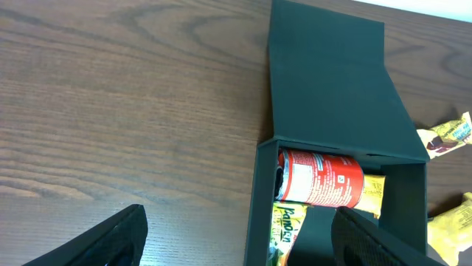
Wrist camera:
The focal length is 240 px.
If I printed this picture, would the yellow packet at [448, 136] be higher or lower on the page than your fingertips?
Higher
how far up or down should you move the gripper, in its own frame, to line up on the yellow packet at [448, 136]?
Down: 97mm
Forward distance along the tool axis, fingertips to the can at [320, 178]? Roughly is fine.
154mm
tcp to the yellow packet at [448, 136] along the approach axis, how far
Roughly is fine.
264mm
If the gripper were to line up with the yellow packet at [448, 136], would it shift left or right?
Right
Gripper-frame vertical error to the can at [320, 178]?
Down: 95mm
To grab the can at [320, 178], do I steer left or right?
Right
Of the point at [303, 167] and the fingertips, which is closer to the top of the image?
The point at [303, 167]
